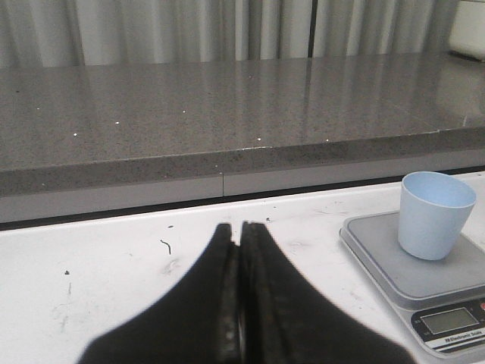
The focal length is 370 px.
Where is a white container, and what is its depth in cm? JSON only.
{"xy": [467, 37], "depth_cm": 114.3}
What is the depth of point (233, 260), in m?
0.105
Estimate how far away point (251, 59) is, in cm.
119.8
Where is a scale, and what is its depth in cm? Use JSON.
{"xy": [436, 296], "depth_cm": 38.9}
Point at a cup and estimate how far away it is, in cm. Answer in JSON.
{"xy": [438, 225], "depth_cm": 40.1}
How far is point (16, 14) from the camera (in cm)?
101.7
